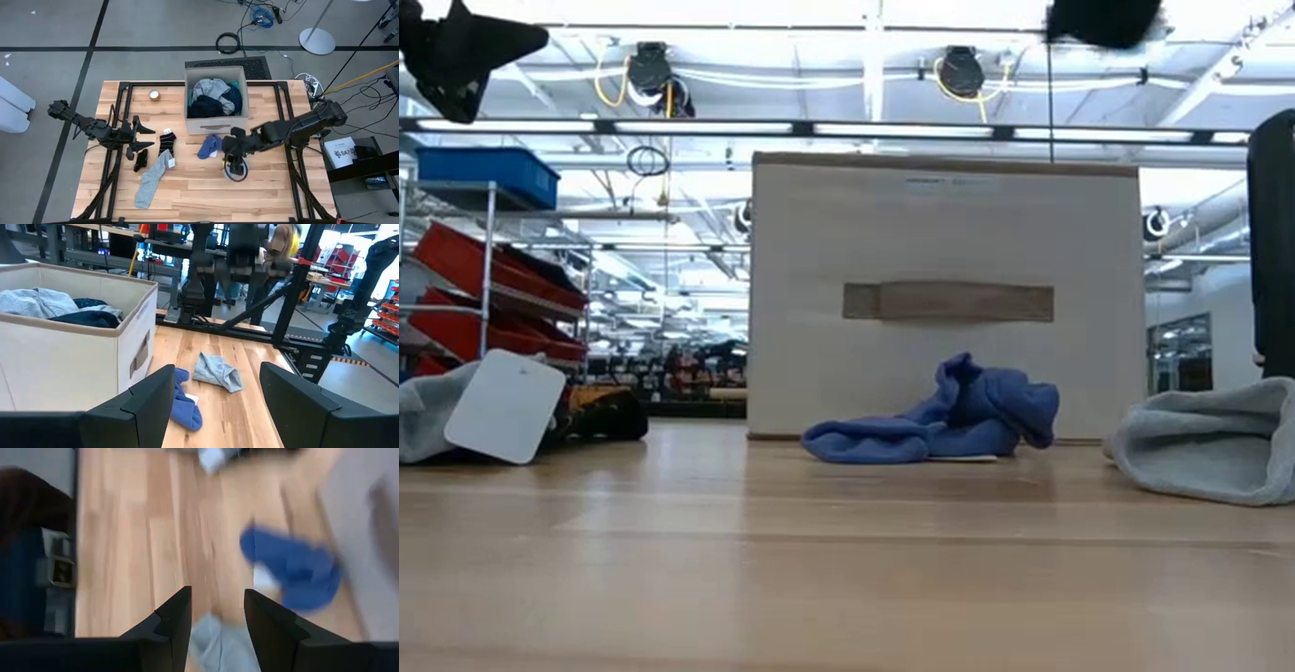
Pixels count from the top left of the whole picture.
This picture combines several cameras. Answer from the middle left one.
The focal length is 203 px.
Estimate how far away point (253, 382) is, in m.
0.572
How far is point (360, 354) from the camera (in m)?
3.655
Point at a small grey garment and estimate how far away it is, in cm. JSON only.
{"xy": [217, 373], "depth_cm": 51.5}
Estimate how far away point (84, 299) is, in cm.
46.1
